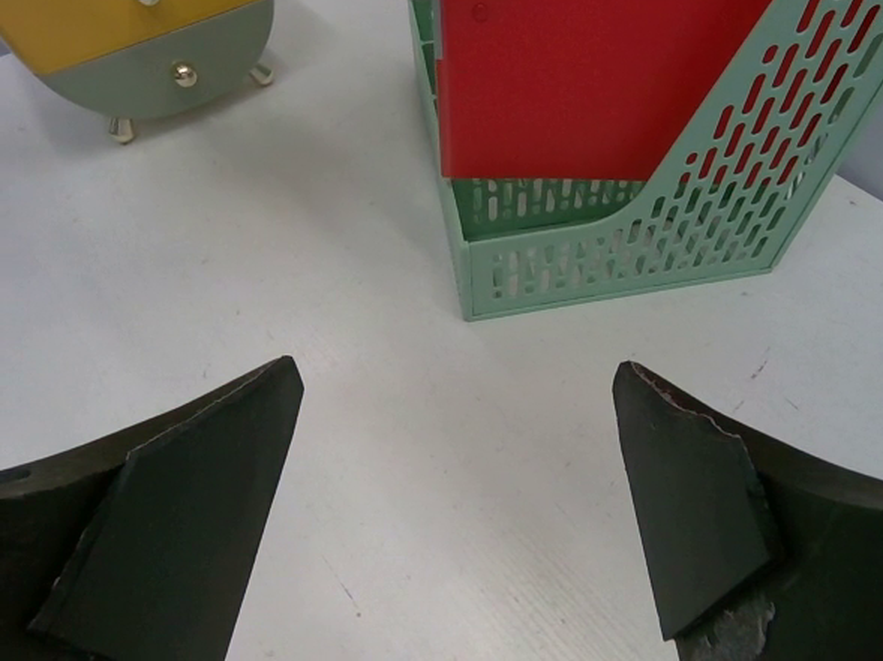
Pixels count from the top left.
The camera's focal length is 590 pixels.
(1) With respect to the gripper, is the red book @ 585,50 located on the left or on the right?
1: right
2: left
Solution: 1
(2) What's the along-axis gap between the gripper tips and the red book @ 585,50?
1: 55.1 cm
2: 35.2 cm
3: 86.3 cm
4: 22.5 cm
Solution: 4
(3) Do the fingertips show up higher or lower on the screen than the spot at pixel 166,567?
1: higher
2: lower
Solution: 1
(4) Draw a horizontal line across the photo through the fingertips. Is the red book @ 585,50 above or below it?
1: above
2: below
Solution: 1
